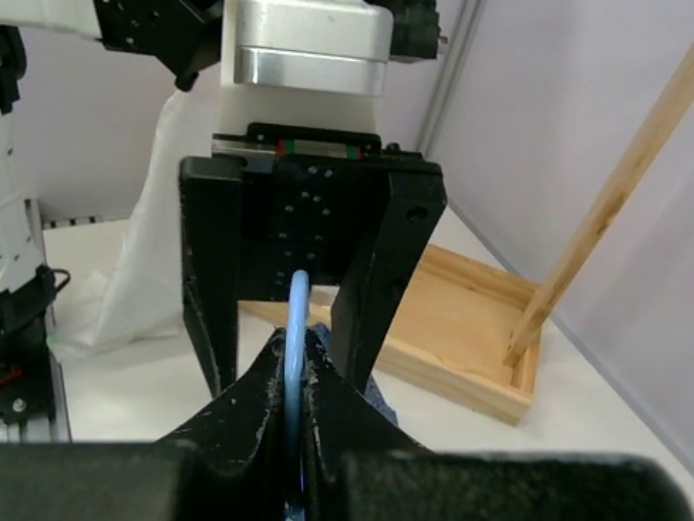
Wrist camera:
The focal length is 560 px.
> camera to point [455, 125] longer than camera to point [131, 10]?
yes
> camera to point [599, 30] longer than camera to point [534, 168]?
no
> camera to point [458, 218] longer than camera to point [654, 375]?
yes
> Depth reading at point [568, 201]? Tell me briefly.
About 0.875 m from the camera.
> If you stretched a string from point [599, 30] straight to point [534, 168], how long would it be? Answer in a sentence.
It comes to 0.221 m.
